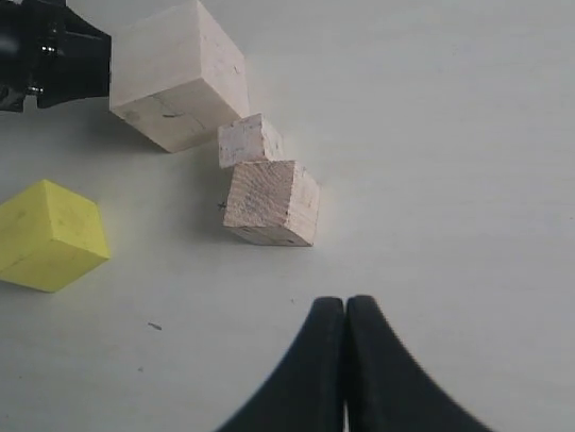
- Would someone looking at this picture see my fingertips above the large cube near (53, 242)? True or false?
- False.
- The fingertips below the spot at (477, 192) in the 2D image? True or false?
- True.
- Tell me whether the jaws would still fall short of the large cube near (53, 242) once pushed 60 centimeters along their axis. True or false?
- False.
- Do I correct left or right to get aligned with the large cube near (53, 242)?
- Left.
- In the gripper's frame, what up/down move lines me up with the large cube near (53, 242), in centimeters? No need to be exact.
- 10 centimeters down.
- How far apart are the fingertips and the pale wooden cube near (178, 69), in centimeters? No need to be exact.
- 32 centimeters.
